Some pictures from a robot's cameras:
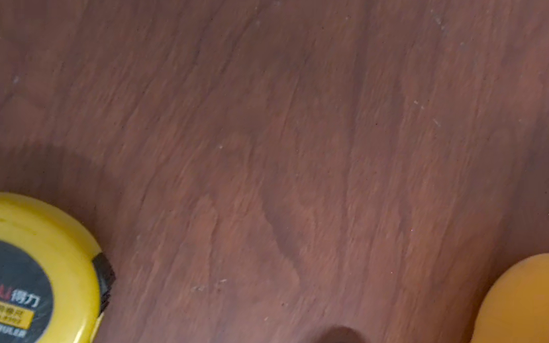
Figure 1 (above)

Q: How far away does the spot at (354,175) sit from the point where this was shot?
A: 0.187 meters
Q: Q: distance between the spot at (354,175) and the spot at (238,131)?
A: 0.049 meters
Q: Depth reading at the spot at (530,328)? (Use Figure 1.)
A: 0.154 meters
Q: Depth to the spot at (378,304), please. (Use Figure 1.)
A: 0.189 meters
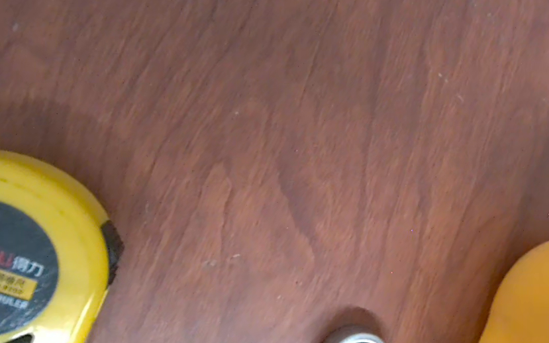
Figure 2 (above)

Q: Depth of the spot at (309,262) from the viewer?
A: 0.174 meters
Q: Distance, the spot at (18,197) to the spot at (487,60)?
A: 0.173 meters
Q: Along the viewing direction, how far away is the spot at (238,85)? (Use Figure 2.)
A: 0.167 meters
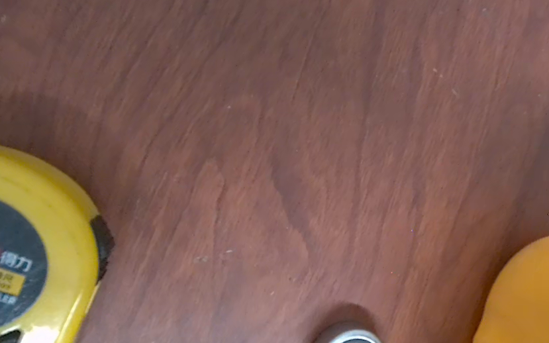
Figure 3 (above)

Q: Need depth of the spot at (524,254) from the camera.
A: 0.177 meters
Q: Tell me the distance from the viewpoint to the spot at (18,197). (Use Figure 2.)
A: 0.132 meters
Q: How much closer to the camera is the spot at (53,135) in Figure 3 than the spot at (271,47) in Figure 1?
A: 0.024 meters
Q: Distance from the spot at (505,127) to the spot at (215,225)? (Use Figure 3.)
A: 0.132 meters
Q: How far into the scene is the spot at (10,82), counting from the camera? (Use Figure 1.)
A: 0.170 meters
